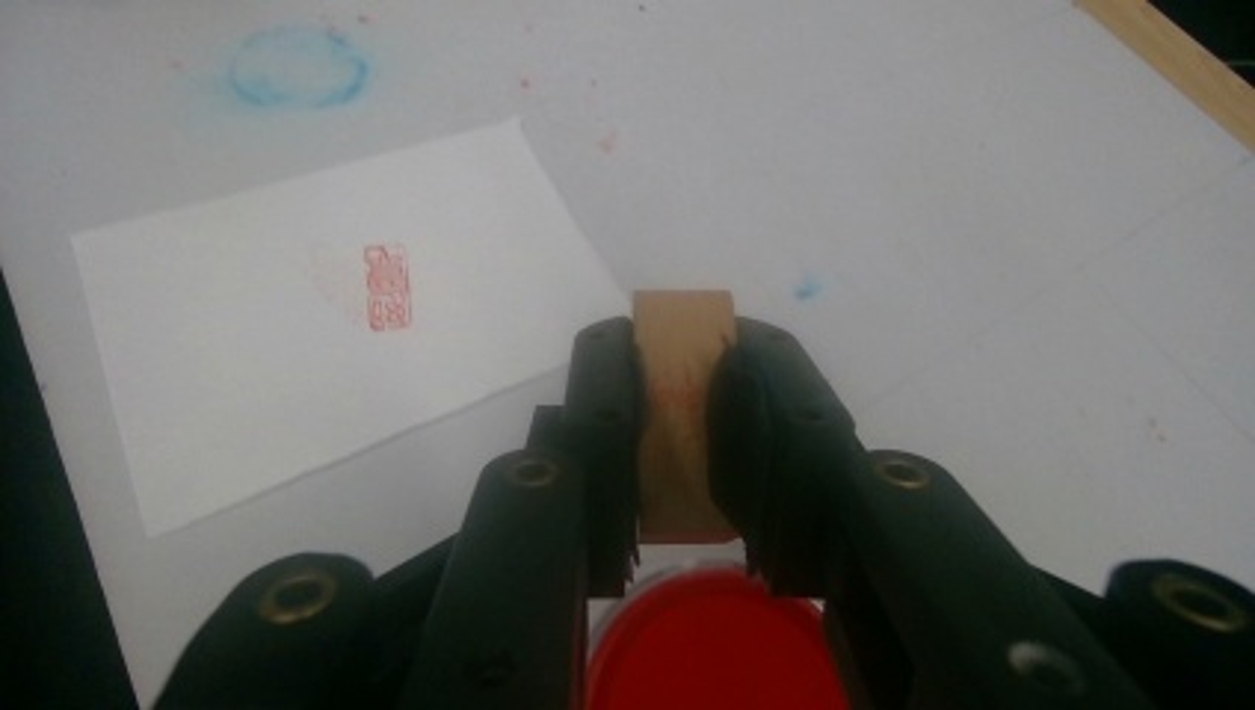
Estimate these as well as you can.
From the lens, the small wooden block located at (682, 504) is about 3.6 inches away.
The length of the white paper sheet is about 5.9 inches.
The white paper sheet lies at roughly 7.4 inches from the camera.
